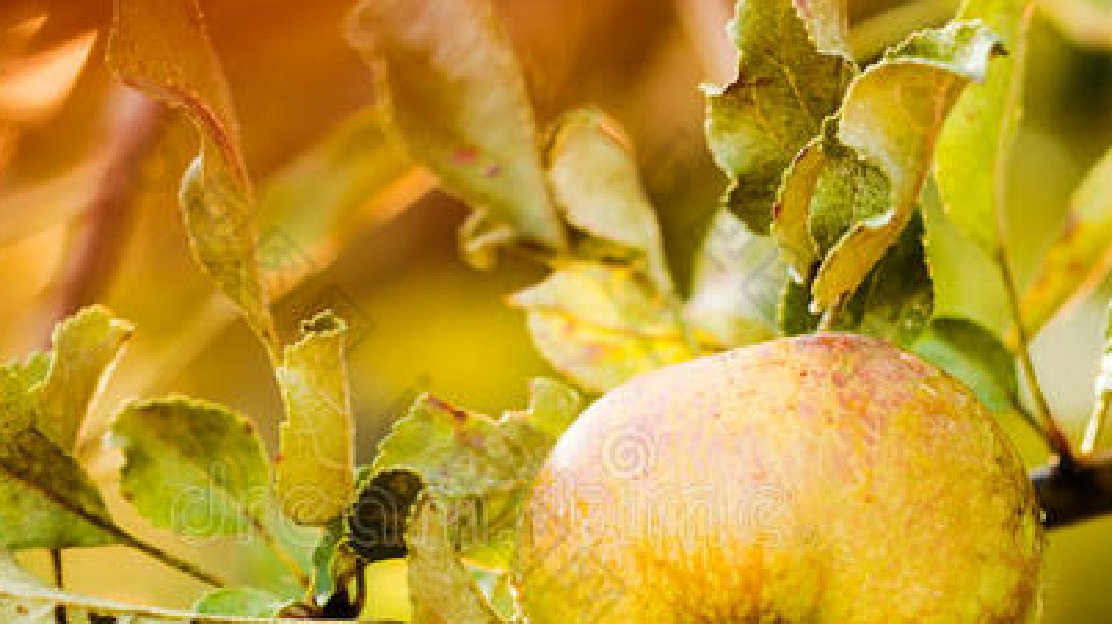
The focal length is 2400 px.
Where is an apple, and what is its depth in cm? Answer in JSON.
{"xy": [785, 578], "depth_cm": 29.6}
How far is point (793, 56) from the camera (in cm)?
31.3
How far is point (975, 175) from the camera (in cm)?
36.0
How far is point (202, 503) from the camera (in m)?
0.340
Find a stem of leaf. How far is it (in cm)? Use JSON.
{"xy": [1027, 360], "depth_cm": 35.6}
